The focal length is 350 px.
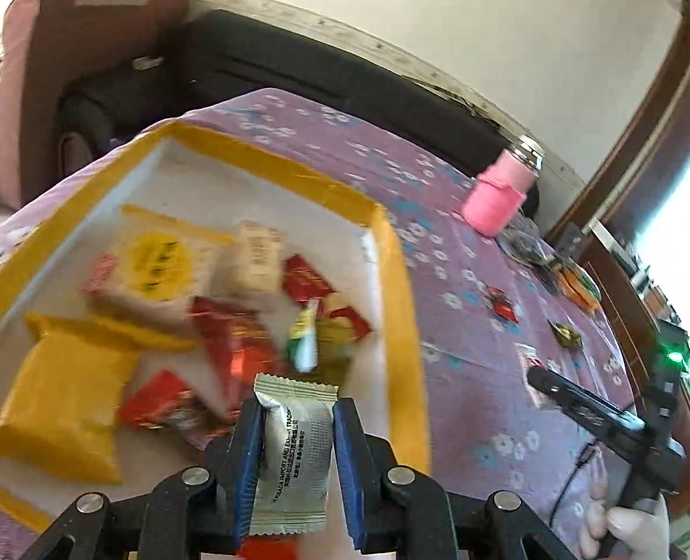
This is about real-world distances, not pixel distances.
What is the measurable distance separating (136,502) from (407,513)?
0.203 feet

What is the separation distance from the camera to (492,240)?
56.4cm

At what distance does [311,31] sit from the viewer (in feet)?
4.54

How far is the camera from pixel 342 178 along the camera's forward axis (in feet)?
1.29

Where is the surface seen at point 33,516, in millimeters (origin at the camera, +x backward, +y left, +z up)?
(-66, 109, -83)

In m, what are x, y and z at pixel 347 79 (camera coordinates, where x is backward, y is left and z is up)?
(-1.351, -0.039, 0.862)

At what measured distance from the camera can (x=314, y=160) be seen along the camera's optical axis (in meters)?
0.45

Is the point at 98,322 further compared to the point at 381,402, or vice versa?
the point at 381,402

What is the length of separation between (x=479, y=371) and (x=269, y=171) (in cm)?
26.4

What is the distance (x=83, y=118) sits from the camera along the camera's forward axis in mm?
880

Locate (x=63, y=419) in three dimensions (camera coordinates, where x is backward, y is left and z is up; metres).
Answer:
(-0.095, 0.106, -0.051)

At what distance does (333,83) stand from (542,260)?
1.17 m

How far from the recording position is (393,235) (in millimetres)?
304

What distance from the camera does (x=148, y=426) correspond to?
0.419 feet

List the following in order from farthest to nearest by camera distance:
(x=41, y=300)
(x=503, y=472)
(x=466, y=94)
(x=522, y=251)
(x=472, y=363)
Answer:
(x=466, y=94) > (x=522, y=251) > (x=472, y=363) > (x=503, y=472) > (x=41, y=300)

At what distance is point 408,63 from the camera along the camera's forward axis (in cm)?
146.2

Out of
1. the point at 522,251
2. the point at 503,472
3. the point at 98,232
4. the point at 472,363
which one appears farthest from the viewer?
the point at 522,251

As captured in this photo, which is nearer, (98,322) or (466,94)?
(98,322)

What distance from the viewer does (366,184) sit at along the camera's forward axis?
16.13 inches

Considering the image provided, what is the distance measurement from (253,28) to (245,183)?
4.601 feet

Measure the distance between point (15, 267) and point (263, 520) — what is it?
0.535ft

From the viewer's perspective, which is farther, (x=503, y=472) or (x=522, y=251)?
(x=522, y=251)

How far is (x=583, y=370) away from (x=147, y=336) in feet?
1.75
